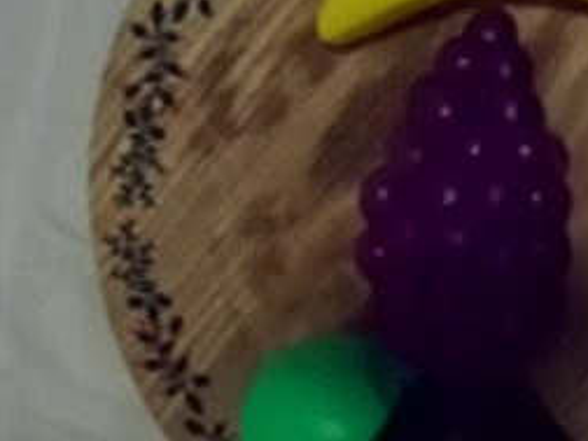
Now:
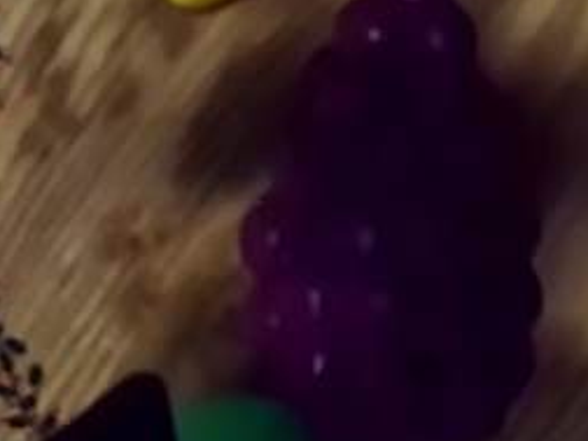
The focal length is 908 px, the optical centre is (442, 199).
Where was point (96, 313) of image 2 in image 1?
[233, 278]
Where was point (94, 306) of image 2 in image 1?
[232, 272]
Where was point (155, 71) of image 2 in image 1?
[300, 93]
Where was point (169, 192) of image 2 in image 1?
[302, 185]
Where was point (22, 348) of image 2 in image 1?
[168, 302]
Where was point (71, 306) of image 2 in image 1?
[213, 270]
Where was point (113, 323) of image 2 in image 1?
[245, 286]
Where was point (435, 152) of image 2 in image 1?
[499, 137]
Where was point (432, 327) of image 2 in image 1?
[490, 256]
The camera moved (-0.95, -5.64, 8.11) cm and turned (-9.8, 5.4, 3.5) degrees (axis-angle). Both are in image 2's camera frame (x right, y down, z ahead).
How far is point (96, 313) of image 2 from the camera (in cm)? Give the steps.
Same point in image 1: (233, 278)
Lens distortion: too large to triangulate
Estimated depth ≈ 25.6 cm
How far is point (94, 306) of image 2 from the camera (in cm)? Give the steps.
Same point in image 1: (232, 272)
Lens distortion: too large to triangulate
Estimated depth ≈ 25.6 cm
